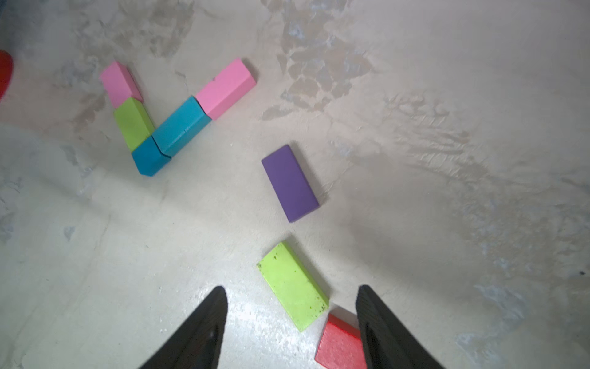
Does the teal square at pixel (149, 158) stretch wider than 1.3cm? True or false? True.
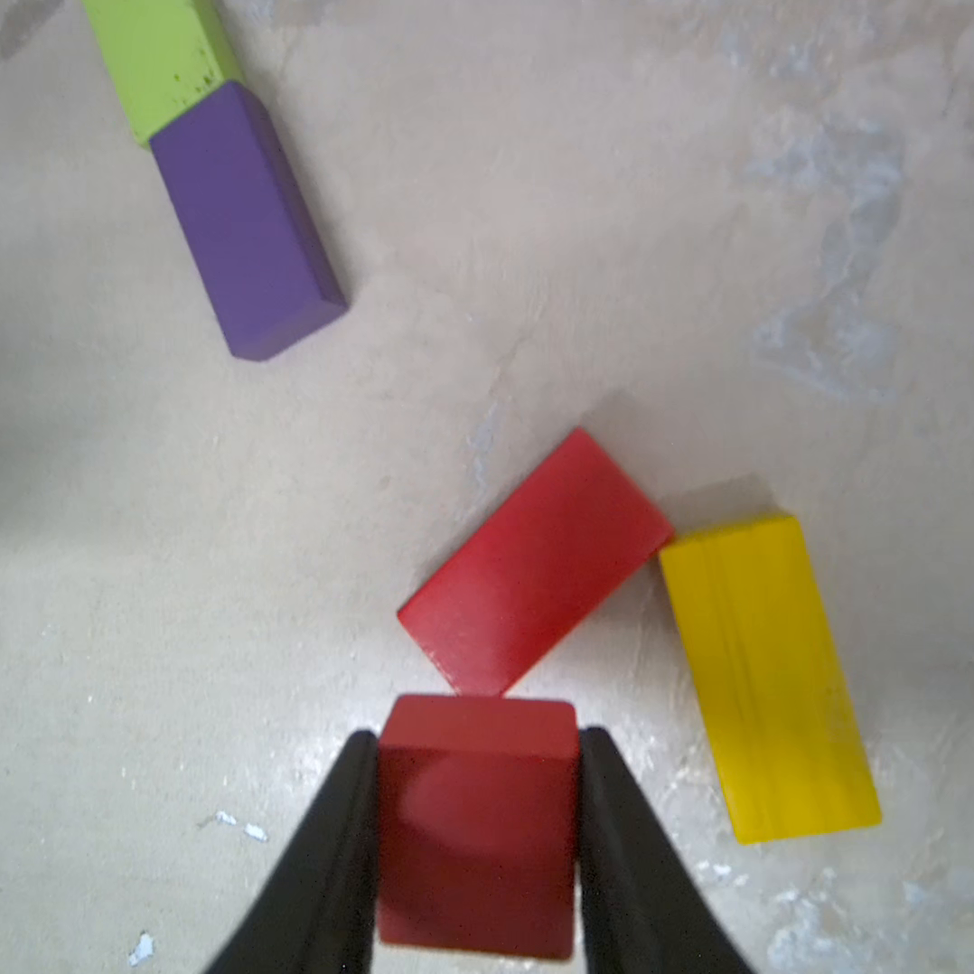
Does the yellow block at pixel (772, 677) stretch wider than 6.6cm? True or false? False.
